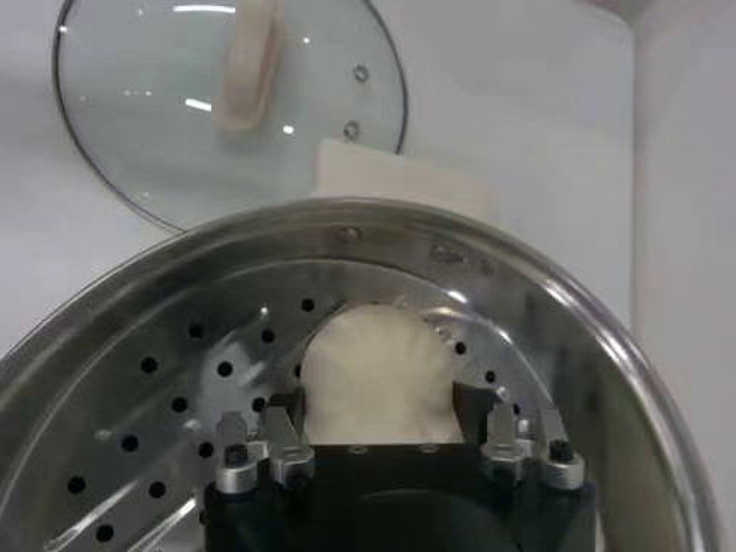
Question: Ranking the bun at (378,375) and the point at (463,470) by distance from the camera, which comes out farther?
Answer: The bun at (378,375) is the more distant one.

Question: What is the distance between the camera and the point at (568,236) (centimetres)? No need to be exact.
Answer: It's 48 centimetres away.

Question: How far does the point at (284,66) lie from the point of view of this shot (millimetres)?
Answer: It's about 429 millimetres away.

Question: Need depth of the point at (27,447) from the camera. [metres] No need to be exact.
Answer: Looks like 0.18 metres.

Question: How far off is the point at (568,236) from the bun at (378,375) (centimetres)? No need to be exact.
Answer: Roughly 33 centimetres in a straight line.

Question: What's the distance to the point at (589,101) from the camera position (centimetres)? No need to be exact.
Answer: Around 53 centimetres.

